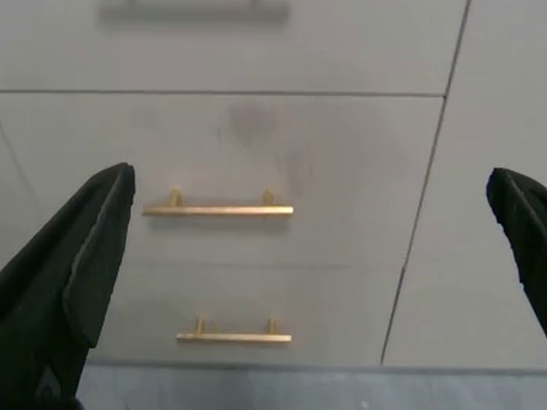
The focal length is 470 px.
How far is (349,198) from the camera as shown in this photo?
53.3 centimetres

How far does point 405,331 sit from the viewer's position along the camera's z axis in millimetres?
747

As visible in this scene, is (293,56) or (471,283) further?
(471,283)

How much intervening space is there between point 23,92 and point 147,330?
1.387 feet

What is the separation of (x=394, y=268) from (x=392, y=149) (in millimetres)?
205

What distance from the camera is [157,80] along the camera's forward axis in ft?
1.401

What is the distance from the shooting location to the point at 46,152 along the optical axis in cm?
48.3

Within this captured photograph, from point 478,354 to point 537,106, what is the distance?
19.87 inches

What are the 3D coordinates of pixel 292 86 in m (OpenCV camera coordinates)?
(0.018, -0.111, 0.432)

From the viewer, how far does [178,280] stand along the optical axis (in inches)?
25.11

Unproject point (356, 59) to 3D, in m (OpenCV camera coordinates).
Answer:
(0.075, -0.131, 0.415)

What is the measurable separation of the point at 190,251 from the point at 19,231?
204mm

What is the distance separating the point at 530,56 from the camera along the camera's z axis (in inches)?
16.38

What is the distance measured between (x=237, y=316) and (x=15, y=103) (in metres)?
0.413

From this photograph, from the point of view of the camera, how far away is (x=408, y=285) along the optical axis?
658 mm

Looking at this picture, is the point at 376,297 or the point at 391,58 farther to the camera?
the point at 376,297

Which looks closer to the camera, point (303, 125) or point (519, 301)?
point (303, 125)

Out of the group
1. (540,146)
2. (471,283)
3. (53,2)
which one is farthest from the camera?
(471,283)

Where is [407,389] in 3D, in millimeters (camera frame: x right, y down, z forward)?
(229, 316, 806)

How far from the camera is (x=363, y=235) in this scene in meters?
0.577

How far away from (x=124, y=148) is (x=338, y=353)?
52.2 cm

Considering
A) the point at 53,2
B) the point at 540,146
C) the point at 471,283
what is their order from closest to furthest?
the point at 53,2 < the point at 540,146 < the point at 471,283

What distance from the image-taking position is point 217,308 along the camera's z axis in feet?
2.261
